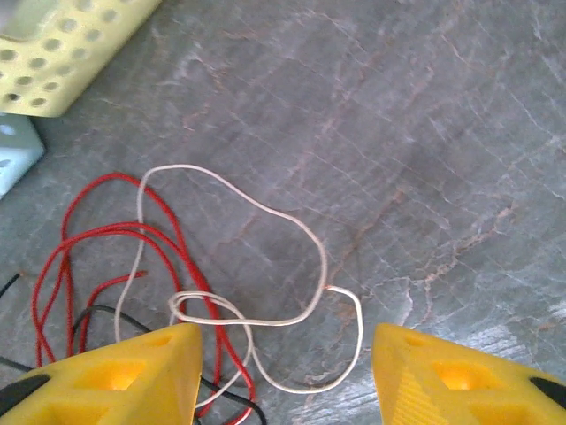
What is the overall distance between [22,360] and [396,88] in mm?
340

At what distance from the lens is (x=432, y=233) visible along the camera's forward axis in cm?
16.0

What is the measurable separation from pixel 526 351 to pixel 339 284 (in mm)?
87

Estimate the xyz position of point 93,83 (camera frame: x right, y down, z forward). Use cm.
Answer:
(-12.7, -8.2, 22.4)

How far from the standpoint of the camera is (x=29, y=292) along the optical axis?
267 millimetres

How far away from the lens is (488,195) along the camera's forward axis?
15.1cm

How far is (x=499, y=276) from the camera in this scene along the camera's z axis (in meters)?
0.15

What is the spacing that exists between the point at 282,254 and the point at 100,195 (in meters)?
0.14

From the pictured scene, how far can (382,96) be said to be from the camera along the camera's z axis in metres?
0.16

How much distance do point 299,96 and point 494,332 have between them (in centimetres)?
14.5

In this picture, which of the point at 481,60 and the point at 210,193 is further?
the point at 210,193

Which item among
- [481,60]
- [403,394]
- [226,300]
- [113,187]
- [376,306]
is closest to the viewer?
[403,394]

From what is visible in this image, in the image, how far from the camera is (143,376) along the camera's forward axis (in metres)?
0.06

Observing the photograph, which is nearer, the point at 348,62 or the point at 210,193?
the point at 348,62

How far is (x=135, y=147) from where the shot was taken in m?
0.22

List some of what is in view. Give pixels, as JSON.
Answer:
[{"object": "cables", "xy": [208, 305]}]

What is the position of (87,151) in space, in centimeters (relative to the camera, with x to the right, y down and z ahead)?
(-13.4, -3.9, 23.1)

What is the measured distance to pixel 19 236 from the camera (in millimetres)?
265
